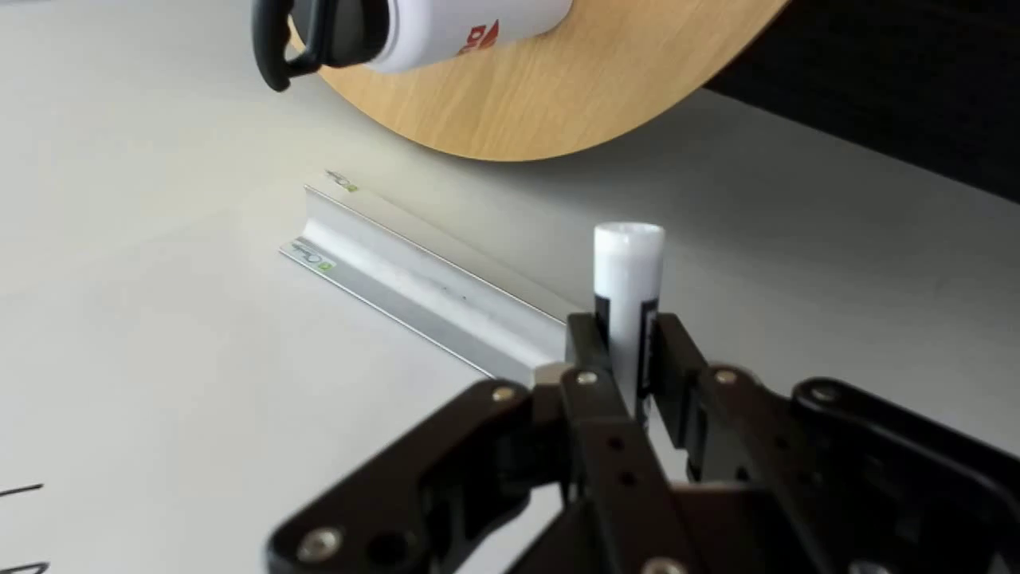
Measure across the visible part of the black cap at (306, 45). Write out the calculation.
True size ≈ 7.7 cm
Edge pixels: (253, 45), (383, 45)
Size in the image = 383 − 253 = 130 px
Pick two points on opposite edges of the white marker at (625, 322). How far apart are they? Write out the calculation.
True size ≈ 1.5 cm
Edge pixels: (596, 320), (652, 325)
Size in the image = √((652 − 596)² + (325 − 320)²) = 56 px
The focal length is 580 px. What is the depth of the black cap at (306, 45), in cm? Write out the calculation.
Distance from the camera = focal length × true size ÷ size in the image = 580 × 7.7 ÷ 130 = 34.4 cm
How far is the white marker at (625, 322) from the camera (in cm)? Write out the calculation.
Distance from the camera = focal length × true size ÷ size in the image = 580 × 1.5 ÷ 56 = 15.5 cm
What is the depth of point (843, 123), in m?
1.01
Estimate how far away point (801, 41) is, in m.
1.00
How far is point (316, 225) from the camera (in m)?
0.50
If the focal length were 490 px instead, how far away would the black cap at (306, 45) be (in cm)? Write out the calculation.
Distance from the camera = focal length × true size ÷ size in the image = 490 × 7.7 ÷ 130 = 29.0 cm
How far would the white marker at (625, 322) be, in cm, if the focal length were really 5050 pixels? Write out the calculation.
Distance from the camera = focal length × true size ÷ size in the image = 5050 × 1.5 ÷ 56 = 135.3 cm
